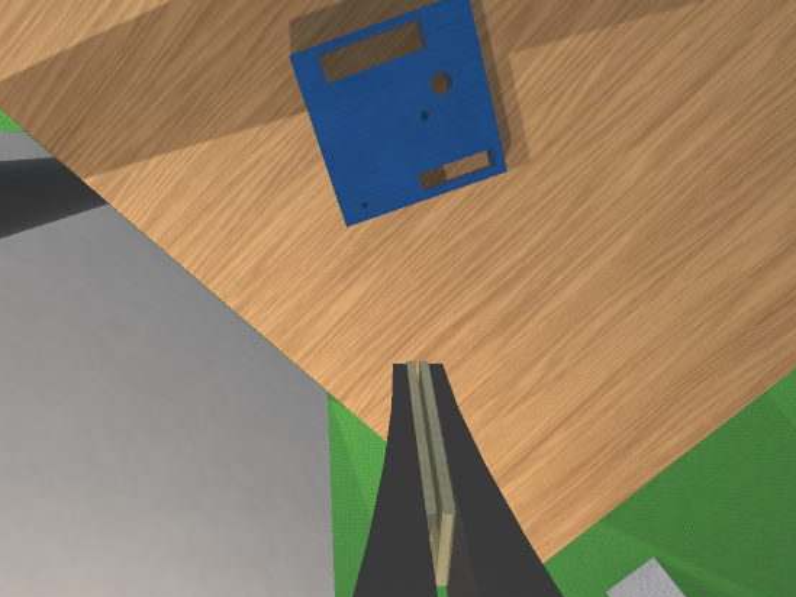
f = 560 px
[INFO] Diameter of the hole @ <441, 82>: 0.016 m
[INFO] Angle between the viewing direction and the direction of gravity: 18°
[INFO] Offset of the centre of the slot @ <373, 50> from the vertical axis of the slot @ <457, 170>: 0.103 m
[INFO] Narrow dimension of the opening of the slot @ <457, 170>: 0.013 m
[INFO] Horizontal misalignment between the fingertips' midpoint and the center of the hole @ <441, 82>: 0.111 m
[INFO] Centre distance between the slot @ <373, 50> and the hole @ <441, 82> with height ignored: 0.054 m
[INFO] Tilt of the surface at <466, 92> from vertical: 90°
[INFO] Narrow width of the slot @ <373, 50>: 0.019 m
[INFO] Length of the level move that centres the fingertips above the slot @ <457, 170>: 0.090 m
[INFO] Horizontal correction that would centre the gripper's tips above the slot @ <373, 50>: 0.108 m
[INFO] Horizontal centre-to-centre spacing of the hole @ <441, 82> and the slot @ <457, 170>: 0.062 m
